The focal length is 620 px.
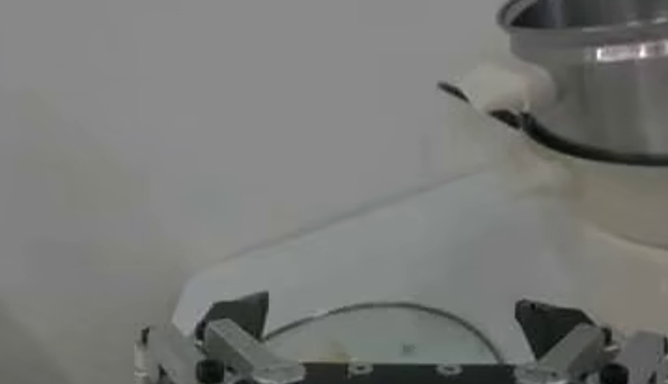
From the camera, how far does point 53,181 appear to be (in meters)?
0.696

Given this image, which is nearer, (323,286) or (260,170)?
(323,286)

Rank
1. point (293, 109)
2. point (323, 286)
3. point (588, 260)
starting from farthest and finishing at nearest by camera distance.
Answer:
point (293, 109) > point (323, 286) > point (588, 260)

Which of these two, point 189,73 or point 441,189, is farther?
point 441,189

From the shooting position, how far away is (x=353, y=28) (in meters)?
0.649

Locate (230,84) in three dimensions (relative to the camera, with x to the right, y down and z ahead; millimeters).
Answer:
(-111, -116, 664)

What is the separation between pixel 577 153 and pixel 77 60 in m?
0.514

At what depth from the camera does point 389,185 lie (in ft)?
2.383

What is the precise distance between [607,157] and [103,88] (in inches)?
20.42

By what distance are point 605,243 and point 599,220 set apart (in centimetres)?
1.6

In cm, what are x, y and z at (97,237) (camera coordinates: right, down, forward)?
(-27.4, 5.2, 72.9)

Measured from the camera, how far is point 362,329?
1.774 feet

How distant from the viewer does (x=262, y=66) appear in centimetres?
65.9

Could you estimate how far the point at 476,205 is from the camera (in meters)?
0.667

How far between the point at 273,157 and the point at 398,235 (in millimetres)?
168

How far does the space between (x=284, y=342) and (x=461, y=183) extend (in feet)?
0.956

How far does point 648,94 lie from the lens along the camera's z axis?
0.296 meters

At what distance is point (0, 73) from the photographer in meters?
0.643

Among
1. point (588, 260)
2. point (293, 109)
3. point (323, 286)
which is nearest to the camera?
point (588, 260)

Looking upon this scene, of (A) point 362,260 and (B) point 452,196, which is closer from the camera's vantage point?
(A) point 362,260

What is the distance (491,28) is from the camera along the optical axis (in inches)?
25.86

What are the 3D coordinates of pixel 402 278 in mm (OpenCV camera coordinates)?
(65, 82, 589)

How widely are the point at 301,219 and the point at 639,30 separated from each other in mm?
500
